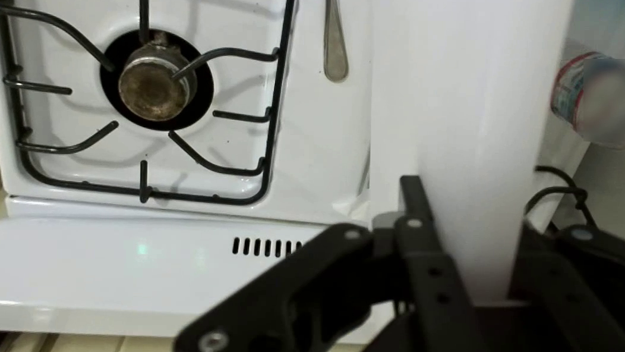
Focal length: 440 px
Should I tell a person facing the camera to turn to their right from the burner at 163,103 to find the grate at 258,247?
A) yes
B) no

B

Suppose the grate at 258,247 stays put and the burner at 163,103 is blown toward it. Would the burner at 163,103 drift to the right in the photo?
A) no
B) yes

B

